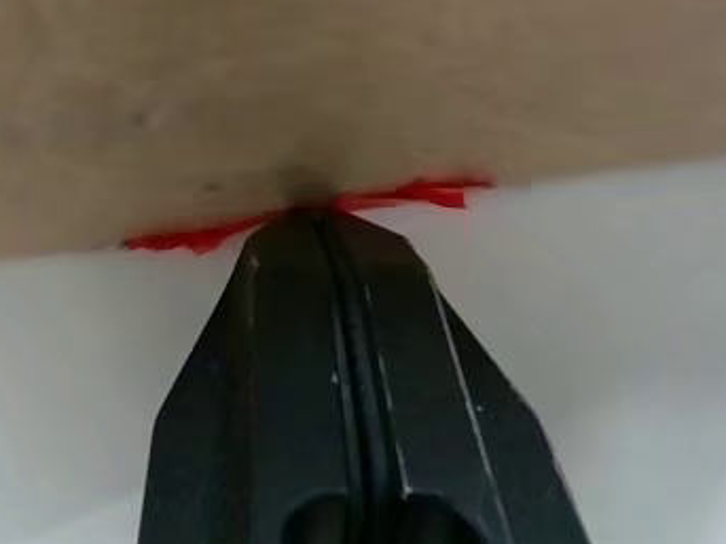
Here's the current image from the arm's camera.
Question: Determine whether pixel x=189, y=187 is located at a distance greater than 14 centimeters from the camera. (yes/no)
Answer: no

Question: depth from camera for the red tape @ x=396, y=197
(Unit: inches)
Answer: I'd say 4.1 inches.

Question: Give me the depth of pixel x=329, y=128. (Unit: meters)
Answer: The camera is 0.074 meters from pixel x=329, y=128.

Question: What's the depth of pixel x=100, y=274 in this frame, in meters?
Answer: Roughly 0.100 meters.

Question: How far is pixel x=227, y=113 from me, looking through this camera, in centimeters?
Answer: 6.6 centimeters.

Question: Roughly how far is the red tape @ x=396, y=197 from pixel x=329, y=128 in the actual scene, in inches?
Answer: Looks like 1.2 inches.

